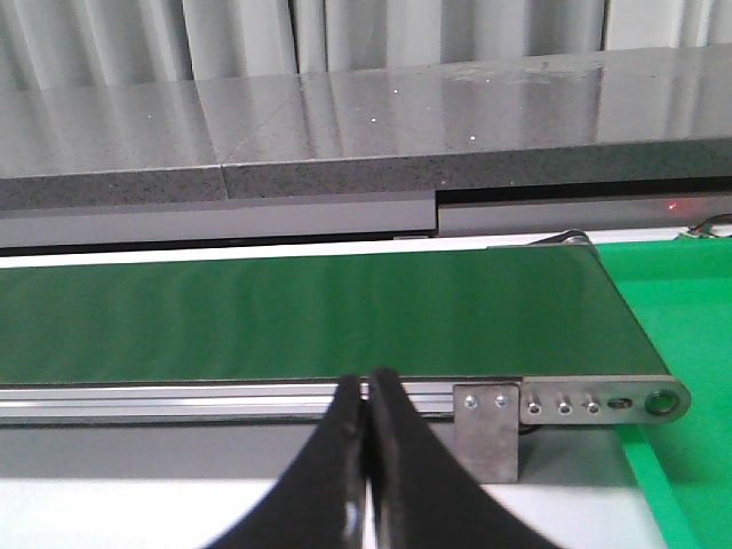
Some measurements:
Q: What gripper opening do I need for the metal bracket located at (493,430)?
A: 3.0 centimeters
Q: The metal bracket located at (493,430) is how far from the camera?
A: 27.4 centimeters
